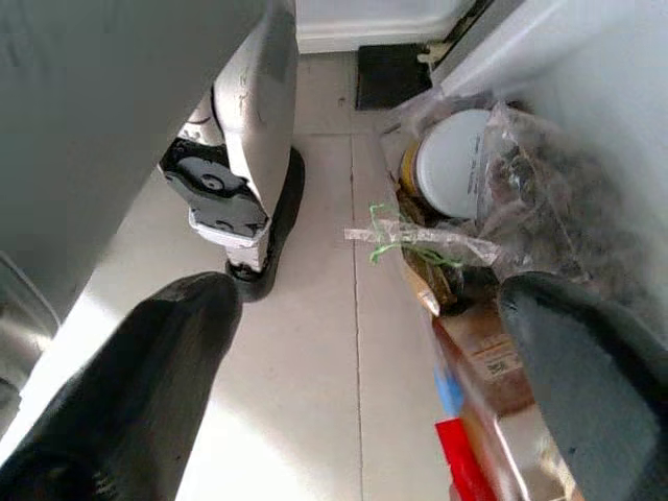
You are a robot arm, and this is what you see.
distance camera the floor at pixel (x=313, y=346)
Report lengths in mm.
572 millimeters
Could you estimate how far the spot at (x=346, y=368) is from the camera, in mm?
573 millimeters
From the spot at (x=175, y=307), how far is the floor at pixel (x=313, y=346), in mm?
513 millimeters
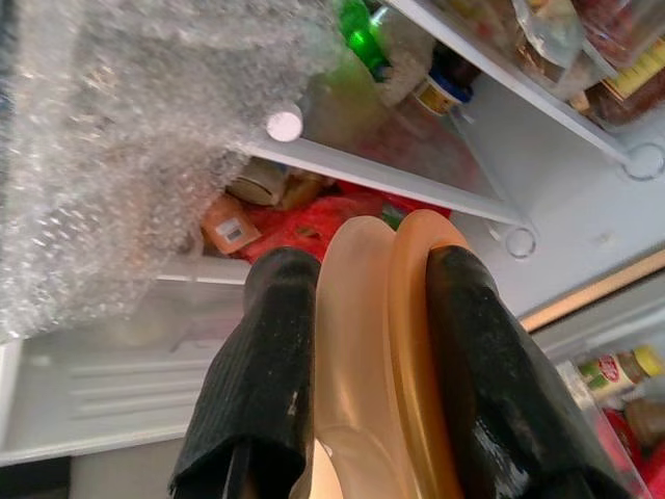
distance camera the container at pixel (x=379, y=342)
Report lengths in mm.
74 millimeters
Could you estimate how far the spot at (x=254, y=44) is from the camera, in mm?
165 millimeters
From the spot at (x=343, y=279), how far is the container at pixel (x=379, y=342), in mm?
18 millimeters
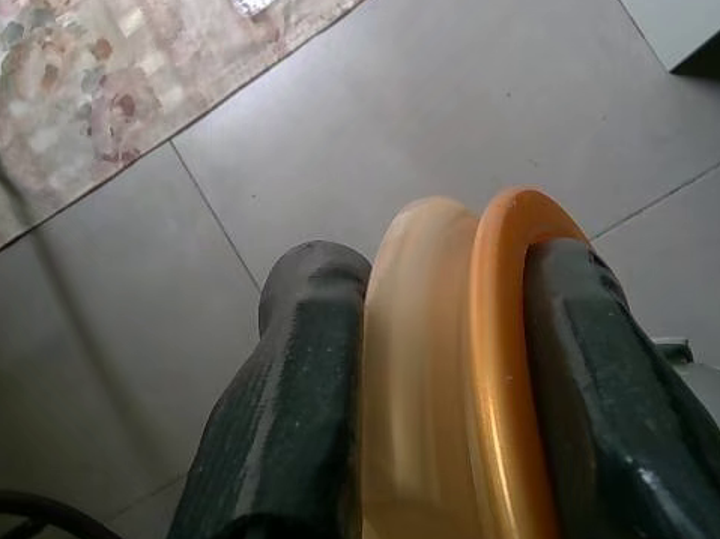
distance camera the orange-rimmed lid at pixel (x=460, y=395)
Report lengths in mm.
77 millimeters
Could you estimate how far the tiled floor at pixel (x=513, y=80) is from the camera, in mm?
630 millimeters
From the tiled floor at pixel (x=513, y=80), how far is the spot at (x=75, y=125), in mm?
532 millimeters
